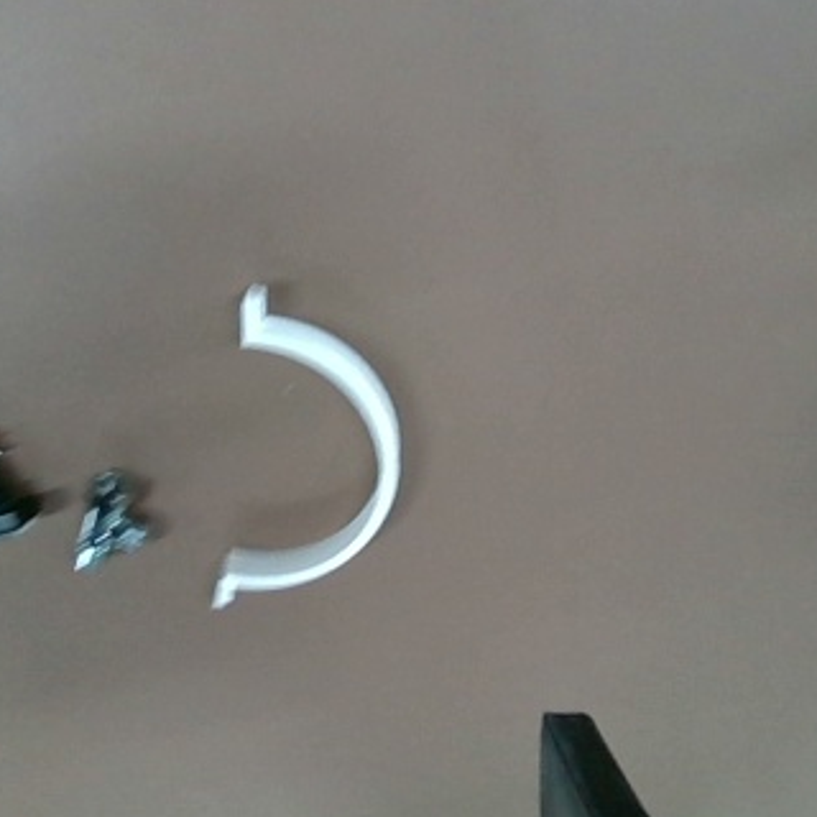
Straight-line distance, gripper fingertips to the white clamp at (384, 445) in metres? approximately 0.38m
